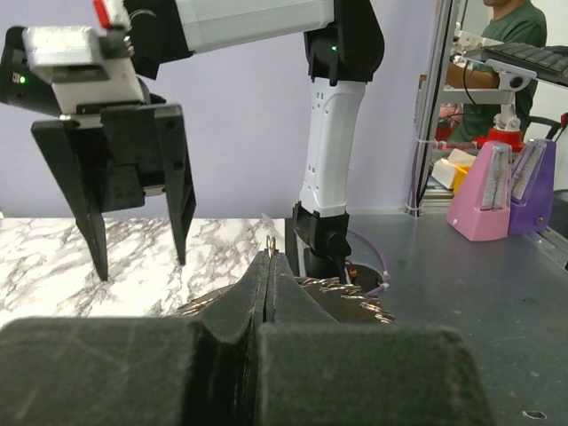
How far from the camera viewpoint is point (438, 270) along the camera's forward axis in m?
0.653

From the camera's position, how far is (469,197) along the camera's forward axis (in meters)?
0.747

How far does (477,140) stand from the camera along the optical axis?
1373mm

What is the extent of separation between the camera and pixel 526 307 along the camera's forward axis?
1.842 ft

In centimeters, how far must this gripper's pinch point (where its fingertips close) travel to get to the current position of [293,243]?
59.1

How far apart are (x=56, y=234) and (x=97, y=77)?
0.647m

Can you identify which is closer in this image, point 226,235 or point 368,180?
point 226,235

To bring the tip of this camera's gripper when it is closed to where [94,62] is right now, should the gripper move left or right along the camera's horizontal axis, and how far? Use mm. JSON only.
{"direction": "left", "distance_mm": 118}

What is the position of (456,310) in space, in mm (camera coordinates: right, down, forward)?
(274, 150, 556)

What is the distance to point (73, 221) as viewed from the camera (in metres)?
0.813

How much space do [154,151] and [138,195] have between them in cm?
4.9

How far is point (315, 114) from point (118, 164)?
27.0 cm

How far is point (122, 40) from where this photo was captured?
0.240 meters

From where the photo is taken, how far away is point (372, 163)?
0.832 metres

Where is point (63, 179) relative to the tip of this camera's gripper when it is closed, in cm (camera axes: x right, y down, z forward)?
(-15.9, -4.7, 10.7)

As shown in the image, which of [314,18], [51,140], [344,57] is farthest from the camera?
[344,57]

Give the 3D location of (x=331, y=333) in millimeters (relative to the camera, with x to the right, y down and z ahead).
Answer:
(4, 11, 33)

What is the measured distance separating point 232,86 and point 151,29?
46.5cm

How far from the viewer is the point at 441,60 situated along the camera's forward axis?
0.706 m

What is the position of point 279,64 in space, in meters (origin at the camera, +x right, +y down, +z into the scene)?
(-0.015, -0.323, 0.731)

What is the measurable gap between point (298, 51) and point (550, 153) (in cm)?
56.7

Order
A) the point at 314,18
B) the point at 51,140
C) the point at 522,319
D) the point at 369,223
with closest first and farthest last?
the point at 51,140 → the point at 314,18 → the point at 522,319 → the point at 369,223

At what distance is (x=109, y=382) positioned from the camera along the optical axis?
0.100ft

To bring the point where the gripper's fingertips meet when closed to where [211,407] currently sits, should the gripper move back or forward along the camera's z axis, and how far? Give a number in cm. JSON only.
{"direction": "back", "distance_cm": 10.1}

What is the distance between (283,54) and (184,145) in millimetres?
531

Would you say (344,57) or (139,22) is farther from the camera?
(344,57)

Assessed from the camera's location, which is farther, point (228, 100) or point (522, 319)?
point (228, 100)
